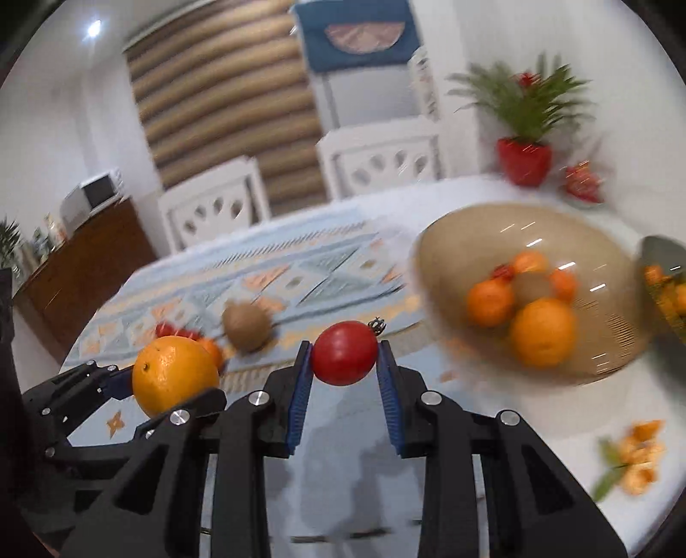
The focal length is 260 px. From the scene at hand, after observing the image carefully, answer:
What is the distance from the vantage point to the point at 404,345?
0.235 meters

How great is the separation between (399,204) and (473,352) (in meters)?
0.401

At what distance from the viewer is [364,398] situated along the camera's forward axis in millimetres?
201

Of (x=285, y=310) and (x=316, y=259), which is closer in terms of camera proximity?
(x=285, y=310)

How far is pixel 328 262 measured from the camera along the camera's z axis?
37.2 cm

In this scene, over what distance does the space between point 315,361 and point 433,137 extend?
0.755 m

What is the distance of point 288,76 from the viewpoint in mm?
1329

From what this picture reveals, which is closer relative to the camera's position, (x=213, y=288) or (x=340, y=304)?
(x=340, y=304)

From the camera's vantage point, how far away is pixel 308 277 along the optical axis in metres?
0.354

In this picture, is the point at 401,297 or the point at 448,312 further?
the point at 401,297

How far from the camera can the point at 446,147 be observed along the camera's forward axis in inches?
26.04

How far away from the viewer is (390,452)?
0.158m

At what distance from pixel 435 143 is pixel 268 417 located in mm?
792

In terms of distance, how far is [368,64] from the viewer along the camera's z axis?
2.712ft

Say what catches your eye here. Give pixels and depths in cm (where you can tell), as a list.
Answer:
- red-potted plant [524,159]: 44.9 cm
- red cherry tomato [344,352]: 10.8 cm
- amber glass bowl [455,241]

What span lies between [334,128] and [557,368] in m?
1.148

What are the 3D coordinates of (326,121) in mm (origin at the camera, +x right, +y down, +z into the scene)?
(-73, -700, 991)

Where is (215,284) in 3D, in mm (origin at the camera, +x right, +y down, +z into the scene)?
(-210, 2, 399)
